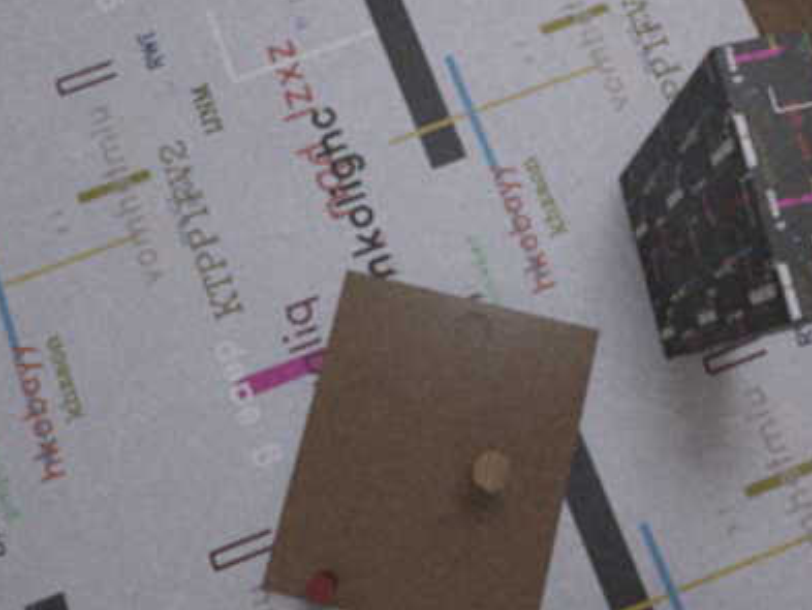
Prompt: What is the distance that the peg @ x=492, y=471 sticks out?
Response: 4.0 cm

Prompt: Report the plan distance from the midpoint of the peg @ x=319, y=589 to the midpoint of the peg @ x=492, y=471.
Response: 11.7 cm

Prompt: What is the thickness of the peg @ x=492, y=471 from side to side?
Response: 2.1 cm

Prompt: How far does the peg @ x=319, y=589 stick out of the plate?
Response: 1.9 cm

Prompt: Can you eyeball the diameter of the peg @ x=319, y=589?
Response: 1.5 cm

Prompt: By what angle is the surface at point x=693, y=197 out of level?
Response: 90 degrees

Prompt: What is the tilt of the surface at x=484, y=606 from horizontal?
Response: 0 degrees

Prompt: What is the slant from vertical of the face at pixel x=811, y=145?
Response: 90 degrees

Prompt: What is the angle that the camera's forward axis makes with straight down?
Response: 10 degrees

